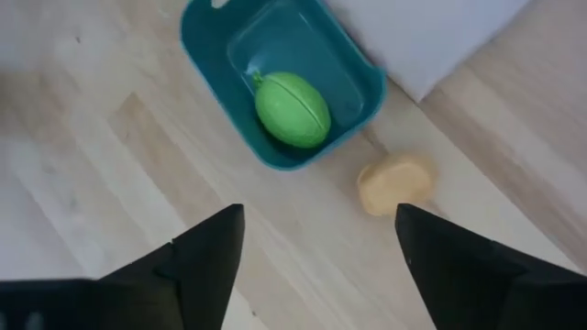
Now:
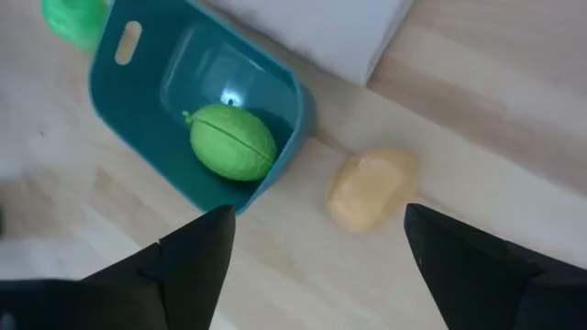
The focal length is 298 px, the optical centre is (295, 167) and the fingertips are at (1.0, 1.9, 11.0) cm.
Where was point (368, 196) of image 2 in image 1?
[396, 189]
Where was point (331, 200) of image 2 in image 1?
[364, 184]
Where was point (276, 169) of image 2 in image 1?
[338, 144]
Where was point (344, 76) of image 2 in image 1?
[406, 89]
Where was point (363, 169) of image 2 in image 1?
[395, 167]
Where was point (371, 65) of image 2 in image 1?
[430, 88]
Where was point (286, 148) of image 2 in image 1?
[352, 130]
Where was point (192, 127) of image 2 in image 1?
[261, 85]
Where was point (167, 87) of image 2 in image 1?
[237, 41]
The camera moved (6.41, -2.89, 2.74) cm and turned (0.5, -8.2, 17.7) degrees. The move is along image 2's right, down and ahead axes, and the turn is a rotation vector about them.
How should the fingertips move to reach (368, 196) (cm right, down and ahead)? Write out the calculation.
Match in image 1: (396, 189)
Lens distortion: small
With the camera's turn undone = (396, 189) rotated by (-0.5, 8.2, -17.7) degrees = (448, 152)
Disparity in x = 448 − 368 = 80 px
Pixels from centre = 448 − 295 = 153 px
Depth = (focal length × move right − pixels from centre × move ahead) ÷ disparity = (298 × 6.41 − 153 × 2.74) ÷ 80 = (1910.18 − 419.22) ÷ 80 = 1490.96 ÷ 80 = 18.6 cm
Right of the camera = (x − centre x) × depth ÷ focal length = (368 − 295) × 18.6 ÷ 298 = 4.6 cm
Down from the camera = (y − centre y) × depth ÷ focal length = (196 − 167) × 18.6 ÷ 298 = 1.8 cm
Offset = (right, down, depth) − fingertips = (4.6, 1.8, 18.6) − (1.0, 1.9, 11.0) = (3.6, -0.1, 7.6) cm
If I closed now, would that point be between the fingertips? no
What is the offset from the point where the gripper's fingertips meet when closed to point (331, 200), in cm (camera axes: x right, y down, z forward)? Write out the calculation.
Match in image 1: (364, 184)
Lens distortion: small
With the camera's turn undone = (364, 184) rotated by (-0.5, 8.2, -17.7) degrees = (413, 158)
Disparity in x = 413 − 331 = 82 px
Pixels from centre = 413 − 295 = 118 px
Depth = (focal length × move right − pixels from centre × move ahead) ÷ disparity = (298 × 6.41 − 118 × 2.74) ÷ 82 = (1910.18 − 323.32) ÷ 82 = 1586.86 ÷ 82 = 19.4 cm
Right of the camera = (x − centre x) × depth ÷ focal length = (331 − 295) × 19.4 ÷ 298 = 2.3 cm
Down from the camera = (y − centre y) × depth ÷ focal length = (200 − 167) × 19.4 ÷ 298 = 2.1 cm
Offset = (right, down, depth) − fingertips = (2.3, 2.1, 19.4) − (1.0, 1.9, 11.0) = (1.3, 0.2, 8.4) cm
If I closed now, would that point be between the fingertips? no
